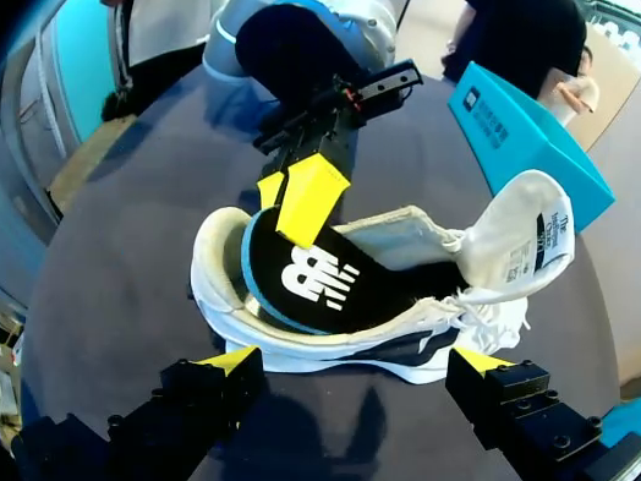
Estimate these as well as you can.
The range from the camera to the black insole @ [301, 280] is 12 centimeters.
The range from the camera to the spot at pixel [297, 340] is 12 centimeters.
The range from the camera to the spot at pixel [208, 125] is 34 centimeters.
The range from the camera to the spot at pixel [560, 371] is 19 centimeters.
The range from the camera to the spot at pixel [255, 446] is 15 centimeters.
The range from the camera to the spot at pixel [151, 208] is 25 centimeters.
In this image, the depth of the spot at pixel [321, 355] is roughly 13 centimeters.
